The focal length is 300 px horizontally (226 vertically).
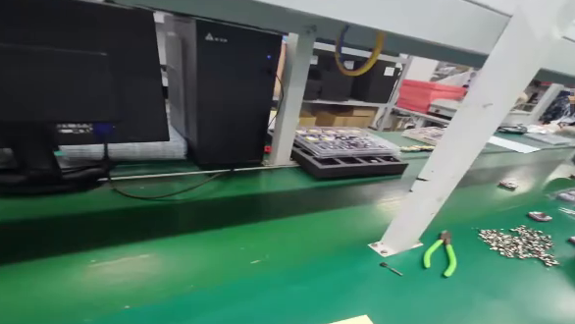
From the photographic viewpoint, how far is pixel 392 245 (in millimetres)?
461

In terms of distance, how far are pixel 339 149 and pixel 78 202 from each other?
23.36 inches

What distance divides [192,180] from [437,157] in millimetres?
465

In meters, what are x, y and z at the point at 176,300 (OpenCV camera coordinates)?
(-0.131, 0.212, 0.322)

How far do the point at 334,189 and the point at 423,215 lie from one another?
0.271 m

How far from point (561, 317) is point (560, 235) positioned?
1.025 ft

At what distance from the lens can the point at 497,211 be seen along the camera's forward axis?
664mm

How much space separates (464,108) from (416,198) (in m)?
0.158

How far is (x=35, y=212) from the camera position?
0.494m

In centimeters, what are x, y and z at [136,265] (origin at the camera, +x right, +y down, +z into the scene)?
(-20.1, 18.0, 38.2)

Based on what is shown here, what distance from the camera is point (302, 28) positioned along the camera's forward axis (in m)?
0.630

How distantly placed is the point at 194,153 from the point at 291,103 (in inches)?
10.11

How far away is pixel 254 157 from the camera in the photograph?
0.736 m

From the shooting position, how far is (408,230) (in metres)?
0.448

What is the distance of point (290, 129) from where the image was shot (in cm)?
73.2

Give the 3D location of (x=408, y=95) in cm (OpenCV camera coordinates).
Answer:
(83.9, -57.6, 226.2)

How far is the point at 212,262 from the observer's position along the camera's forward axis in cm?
40.2

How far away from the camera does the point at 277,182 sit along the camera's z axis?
0.703 meters
